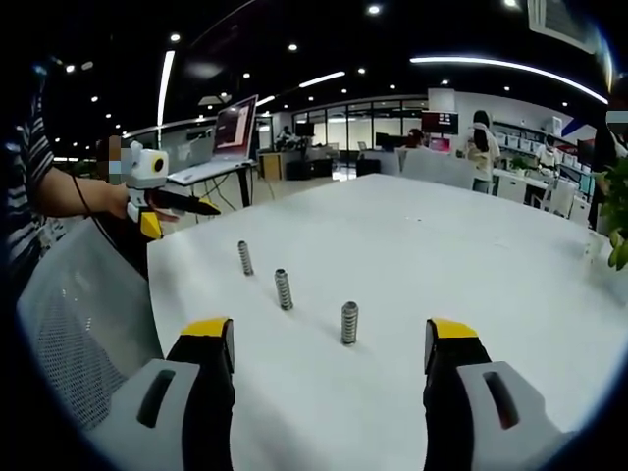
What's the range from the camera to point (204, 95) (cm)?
385.5 cm
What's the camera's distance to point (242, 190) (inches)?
35.6 in
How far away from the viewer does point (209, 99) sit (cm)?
409.9 cm
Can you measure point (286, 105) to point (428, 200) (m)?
6.194 m
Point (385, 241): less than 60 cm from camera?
yes
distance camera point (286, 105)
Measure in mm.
5399 mm
